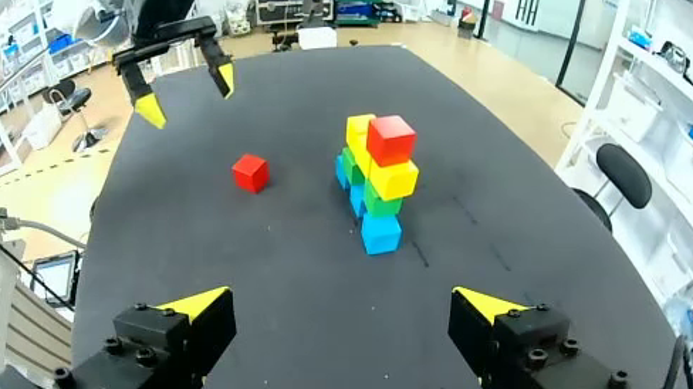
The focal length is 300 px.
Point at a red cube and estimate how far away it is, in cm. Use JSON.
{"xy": [250, 172], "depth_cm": 32.6}
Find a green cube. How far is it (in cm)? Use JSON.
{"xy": [379, 207], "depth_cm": 27.6}
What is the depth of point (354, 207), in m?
0.330
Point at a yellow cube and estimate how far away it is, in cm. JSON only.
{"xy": [392, 182], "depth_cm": 24.9}
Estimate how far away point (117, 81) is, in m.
2.362
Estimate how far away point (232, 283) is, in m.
0.255
